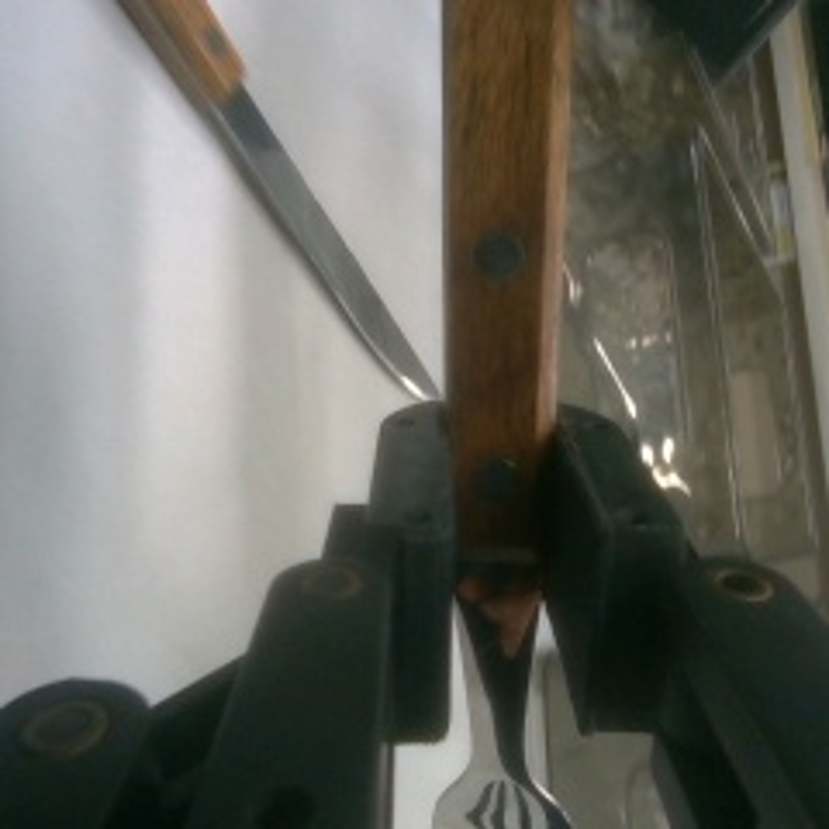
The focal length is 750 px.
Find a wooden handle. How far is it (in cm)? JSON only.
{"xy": [506, 36], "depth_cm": 7.3}
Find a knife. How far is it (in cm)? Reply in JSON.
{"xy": [191, 46], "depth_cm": 15.0}
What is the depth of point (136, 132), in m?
0.147
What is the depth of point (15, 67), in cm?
12.6
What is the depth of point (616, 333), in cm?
27.0
